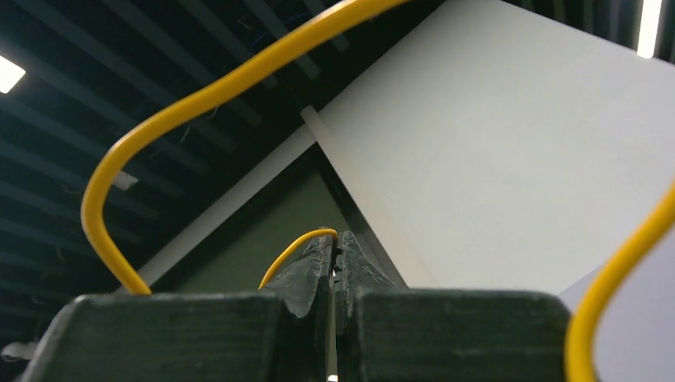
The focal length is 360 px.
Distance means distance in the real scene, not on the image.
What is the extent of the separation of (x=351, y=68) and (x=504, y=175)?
51.75 inches

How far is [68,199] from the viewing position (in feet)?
6.86

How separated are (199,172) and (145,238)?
1.975 ft

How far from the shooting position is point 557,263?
0.95 metres

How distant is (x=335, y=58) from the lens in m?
2.22

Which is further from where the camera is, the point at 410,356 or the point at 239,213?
the point at 239,213

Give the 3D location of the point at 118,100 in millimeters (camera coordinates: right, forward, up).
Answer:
(-1156, 1872, 479)

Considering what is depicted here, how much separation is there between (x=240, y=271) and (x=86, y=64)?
1.34m

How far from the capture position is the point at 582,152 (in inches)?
41.24

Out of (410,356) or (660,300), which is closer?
(410,356)

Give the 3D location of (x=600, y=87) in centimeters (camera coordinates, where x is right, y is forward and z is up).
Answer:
(82.5, 110.5, 32.6)

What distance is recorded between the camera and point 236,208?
7.522 feet

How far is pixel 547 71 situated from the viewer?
127.5 centimetres

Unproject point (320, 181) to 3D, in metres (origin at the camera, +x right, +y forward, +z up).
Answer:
(-0.099, 2.109, 0.059)

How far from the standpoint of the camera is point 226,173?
238.4 cm

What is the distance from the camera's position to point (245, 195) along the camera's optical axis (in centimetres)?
229.8

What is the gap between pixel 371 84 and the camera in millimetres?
2022

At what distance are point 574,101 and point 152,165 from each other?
215.9 cm

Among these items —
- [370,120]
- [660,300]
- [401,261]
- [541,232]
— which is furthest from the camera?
[370,120]

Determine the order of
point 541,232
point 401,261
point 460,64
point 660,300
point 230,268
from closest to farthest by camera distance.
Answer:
point 660,300, point 541,232, point 401,261, point 460,64, point 230,268

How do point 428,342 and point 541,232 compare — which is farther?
point 541,232

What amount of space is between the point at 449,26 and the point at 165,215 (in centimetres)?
206.5

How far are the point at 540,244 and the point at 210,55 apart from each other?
178.3 cm
